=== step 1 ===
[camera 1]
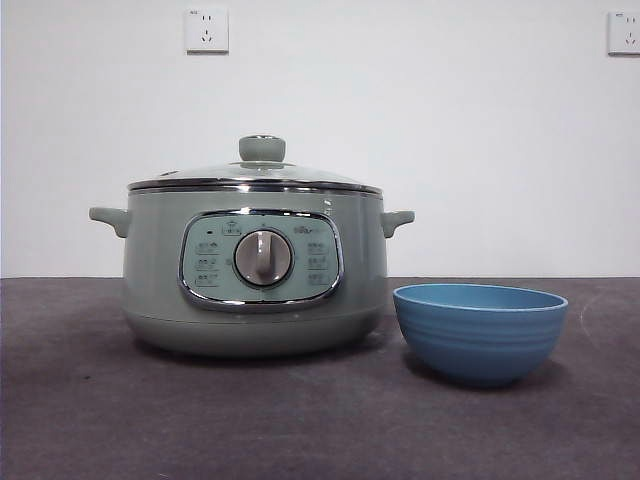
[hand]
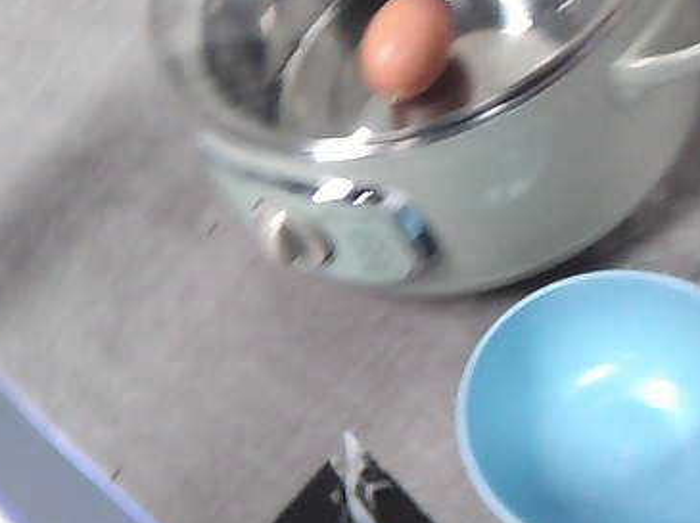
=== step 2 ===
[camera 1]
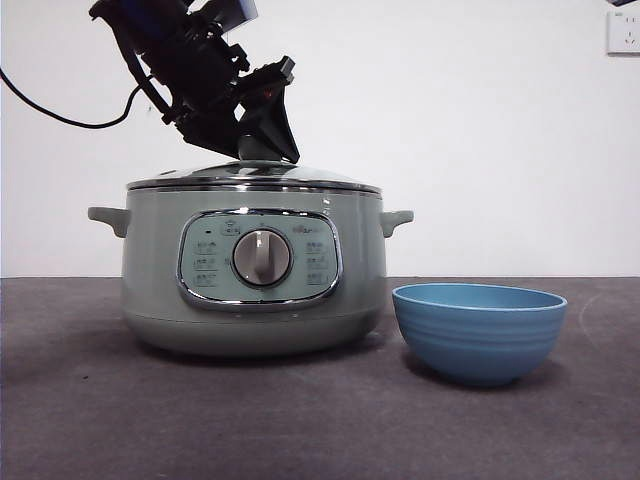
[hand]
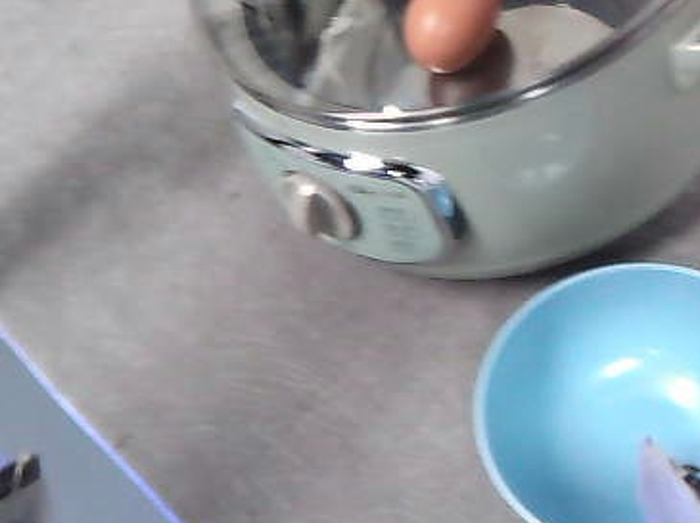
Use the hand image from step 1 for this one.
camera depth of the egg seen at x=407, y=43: 0.424 metres
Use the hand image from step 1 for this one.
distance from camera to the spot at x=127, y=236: 0.549 metres
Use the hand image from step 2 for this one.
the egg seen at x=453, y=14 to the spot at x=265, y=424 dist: 0.219 metres
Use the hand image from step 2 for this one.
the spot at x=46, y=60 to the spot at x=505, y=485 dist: 0.482 metres
